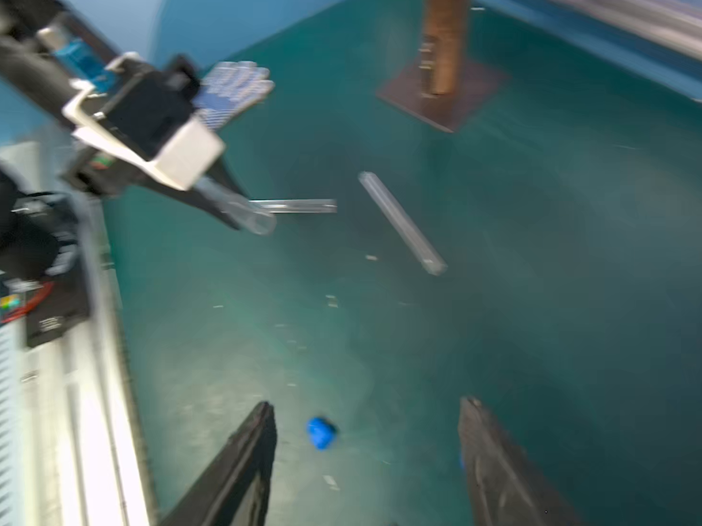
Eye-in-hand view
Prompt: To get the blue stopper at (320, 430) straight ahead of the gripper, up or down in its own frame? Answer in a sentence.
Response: To aim directly at the blue stopper at (320, 430), the end effector must shift, in its own frame, down.

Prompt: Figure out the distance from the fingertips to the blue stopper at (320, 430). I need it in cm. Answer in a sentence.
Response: From the fingertips, the distance to the blue stopper at (320, 430) comes to 21 centimetres.

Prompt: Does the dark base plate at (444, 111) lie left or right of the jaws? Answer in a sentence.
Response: To grasp the dark base plate at (444, 111), the jaws have to slide right.

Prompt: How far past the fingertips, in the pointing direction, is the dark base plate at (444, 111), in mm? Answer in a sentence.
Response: Along where the gripper points, the separation between its tips and the dark base plate at (444, 111) is 423 millimetres.

